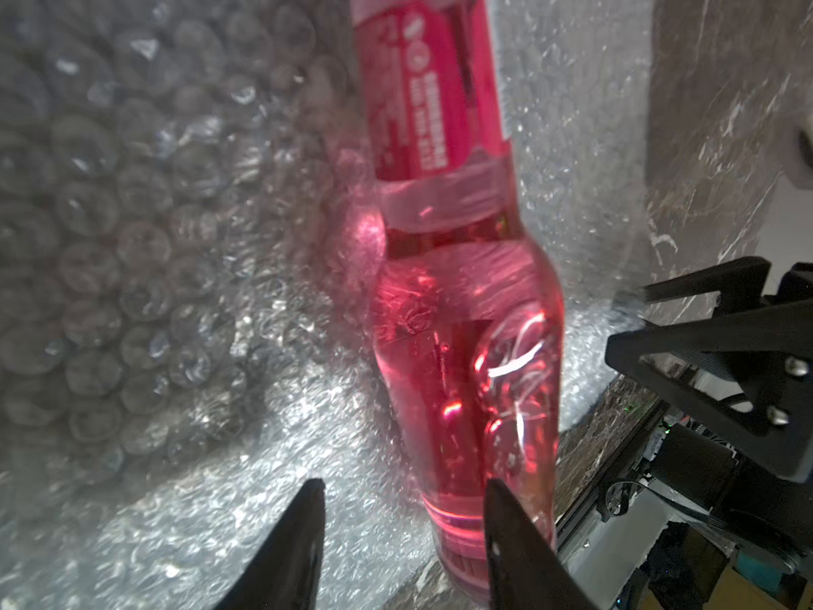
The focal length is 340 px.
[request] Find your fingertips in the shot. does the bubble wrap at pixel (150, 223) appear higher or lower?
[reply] higher
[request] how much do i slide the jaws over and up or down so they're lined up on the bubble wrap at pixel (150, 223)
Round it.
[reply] left 5 cm, up 7 cm
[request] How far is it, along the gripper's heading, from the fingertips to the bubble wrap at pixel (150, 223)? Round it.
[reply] 1 cm
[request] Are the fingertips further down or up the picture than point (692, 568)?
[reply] up
